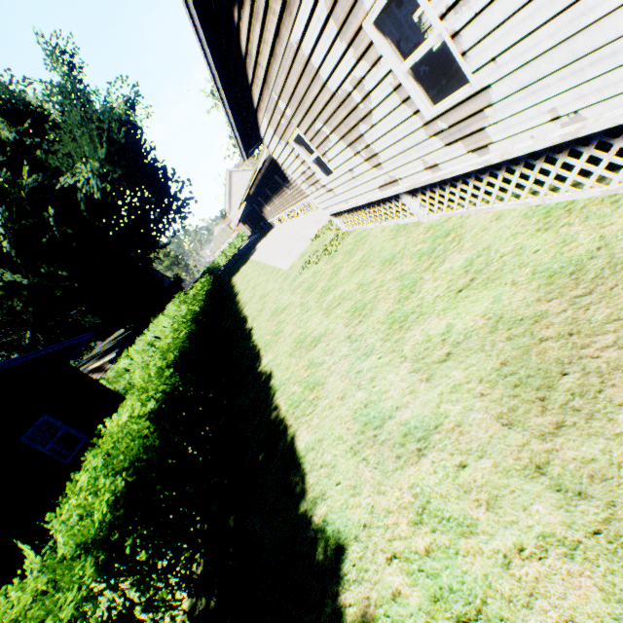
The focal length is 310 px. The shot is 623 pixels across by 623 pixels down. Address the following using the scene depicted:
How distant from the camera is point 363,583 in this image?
9.67 feet

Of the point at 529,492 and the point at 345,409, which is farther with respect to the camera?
the point at 345,409

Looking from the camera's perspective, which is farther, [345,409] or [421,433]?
[345,409]

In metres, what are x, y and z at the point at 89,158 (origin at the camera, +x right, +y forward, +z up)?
(-16.75, 23.45, 11.54)

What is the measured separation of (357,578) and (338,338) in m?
4.14

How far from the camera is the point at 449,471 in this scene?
3059 mm

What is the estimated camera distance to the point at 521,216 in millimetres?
4867

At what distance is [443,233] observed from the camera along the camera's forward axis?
6.33 m

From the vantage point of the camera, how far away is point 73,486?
4.66m

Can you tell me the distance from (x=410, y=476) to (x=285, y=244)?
19.4 meters

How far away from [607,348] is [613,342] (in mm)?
72

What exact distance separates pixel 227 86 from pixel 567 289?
30.0 feet

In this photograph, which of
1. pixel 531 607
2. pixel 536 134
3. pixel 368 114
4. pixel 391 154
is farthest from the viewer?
pixel 391 154

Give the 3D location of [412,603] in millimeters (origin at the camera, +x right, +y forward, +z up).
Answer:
(830, 2566, -2402)

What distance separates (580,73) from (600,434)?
3.40 metres

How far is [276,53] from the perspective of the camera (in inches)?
244

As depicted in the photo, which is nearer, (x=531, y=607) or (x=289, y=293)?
(x=531, y=607)

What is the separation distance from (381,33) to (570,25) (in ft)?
8.17

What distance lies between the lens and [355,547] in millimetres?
3240

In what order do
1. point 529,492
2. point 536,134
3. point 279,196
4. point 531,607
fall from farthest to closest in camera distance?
point 279,196 > point 536,134 > point 529,492 > point 531,607

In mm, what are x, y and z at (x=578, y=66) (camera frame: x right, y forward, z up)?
(2614, 3047, 2395)

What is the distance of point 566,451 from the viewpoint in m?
2.49

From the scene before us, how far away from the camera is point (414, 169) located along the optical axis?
6078 mm
